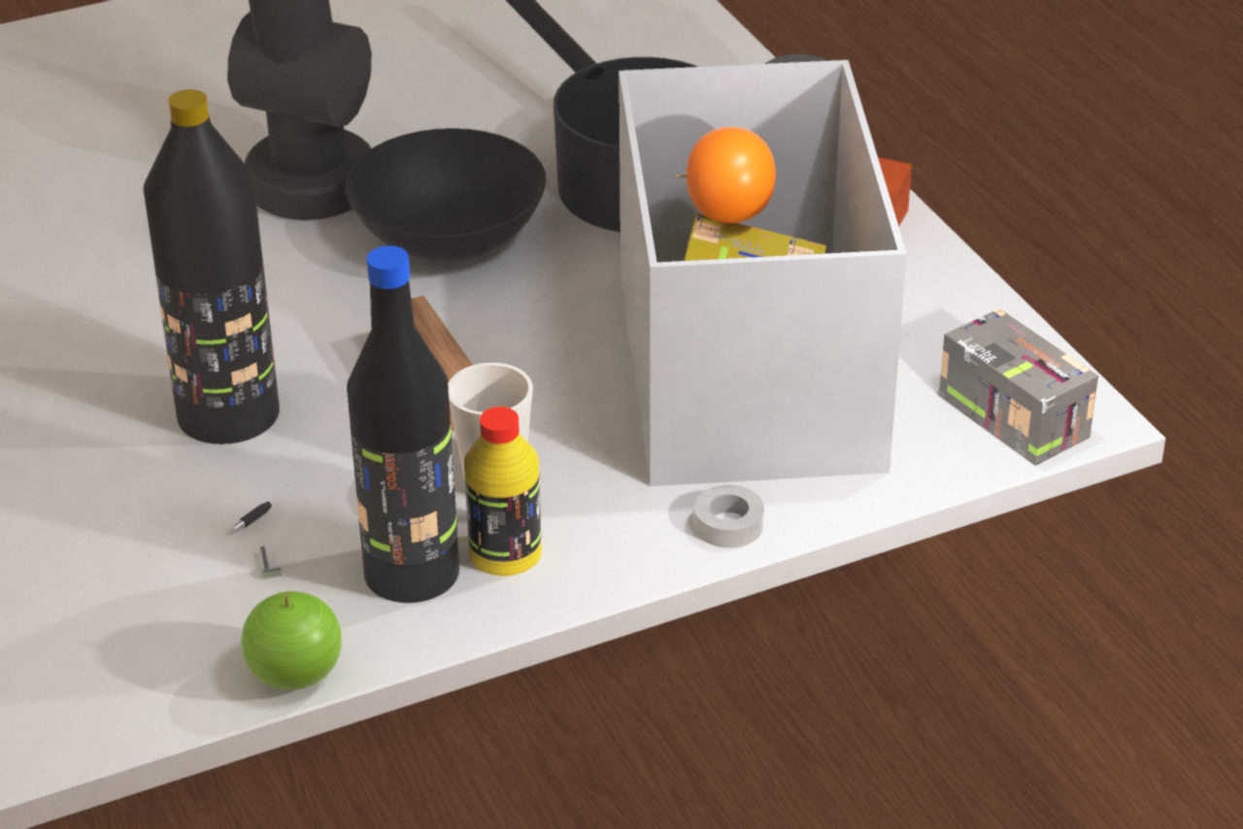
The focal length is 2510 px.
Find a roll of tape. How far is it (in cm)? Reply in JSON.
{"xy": [724, 528], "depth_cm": 200.5}
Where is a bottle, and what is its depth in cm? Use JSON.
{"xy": [502, 496], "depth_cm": 194.0}
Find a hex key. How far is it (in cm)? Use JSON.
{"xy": [267, 565], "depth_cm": 199.3}
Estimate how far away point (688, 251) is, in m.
2.138
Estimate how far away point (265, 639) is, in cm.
185.0
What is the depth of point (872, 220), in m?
2.072
